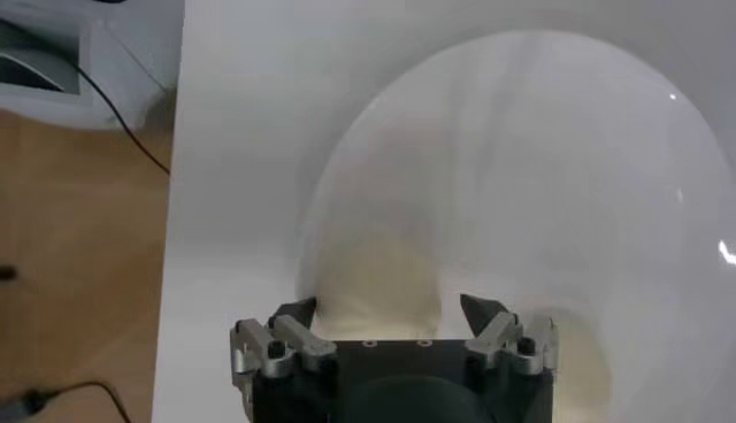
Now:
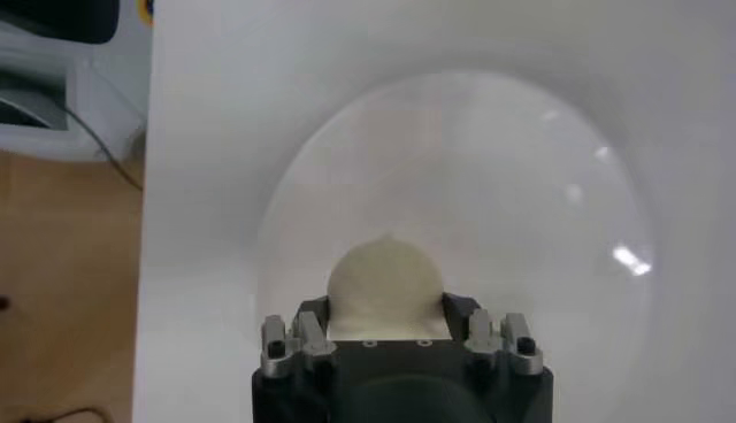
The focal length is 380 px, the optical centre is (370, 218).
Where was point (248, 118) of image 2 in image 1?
[300, 74]
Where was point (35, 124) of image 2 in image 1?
[46, 87]
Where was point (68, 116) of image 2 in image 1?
[81, 79]
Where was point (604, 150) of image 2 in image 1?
[705, 130]
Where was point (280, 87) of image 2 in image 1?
[337, 40]
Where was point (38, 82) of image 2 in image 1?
[49, 40]
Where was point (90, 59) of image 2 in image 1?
[105, 18]
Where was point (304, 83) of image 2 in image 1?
[364, 36]
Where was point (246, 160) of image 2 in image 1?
[295, 123]
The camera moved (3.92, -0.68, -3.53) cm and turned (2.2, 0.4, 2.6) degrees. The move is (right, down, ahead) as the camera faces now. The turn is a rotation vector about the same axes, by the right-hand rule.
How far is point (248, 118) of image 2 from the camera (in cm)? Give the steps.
Same point in image 1: (300, 74)
Lens distortion: small
Without the rotation = (300, 74) rotated by (-2.2, -0.4, -2.6) degrees = (292, 94)
Disparity in x = 292 - 248 = 44 px
Pixels from centre = 292 - 370 = -78 px
Depth = (focal length * move right - pixels from centre * move ahead) / disparity = (380 * 3.92 - (-78) * (-3.53)) / 44 = (1489.6 - 275.34) / 44 = 1214.26 / 44 = 27.6 cm
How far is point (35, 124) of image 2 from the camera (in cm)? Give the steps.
Same point in image 1: (46, 87)
Lens distortion: small
Without the rotation = (46, 87) rotated by (-2.2, -0.4, -2.6) degrees = (40, 117)
Disparity in y = 117 - 124 = -7 px, too small to triangulate
Depth by eye ~ 72.2 cm
